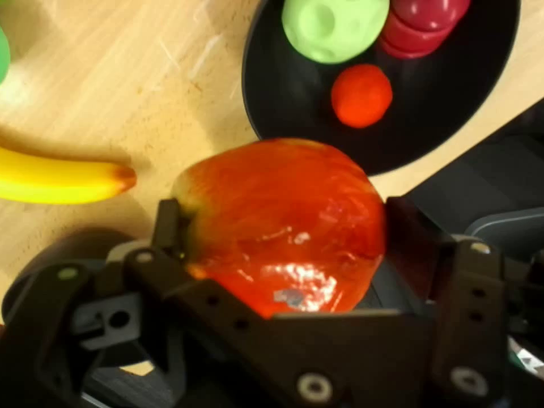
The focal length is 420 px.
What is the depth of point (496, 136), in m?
1.413
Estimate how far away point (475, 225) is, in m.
1.097
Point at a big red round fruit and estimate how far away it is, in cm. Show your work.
Position in the image: (297, 187)
Edge pixels: (195, 234), (385, 220)
Apparent span = sqrt((385 - 195)^2 + (234 - 220)^2) = 191 px
Real span: about 6.5 cm
Distance from the camera = focal length * real span / apparent span = 420 * 6.5 / 191 = 14.3 cm
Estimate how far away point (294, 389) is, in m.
0.066
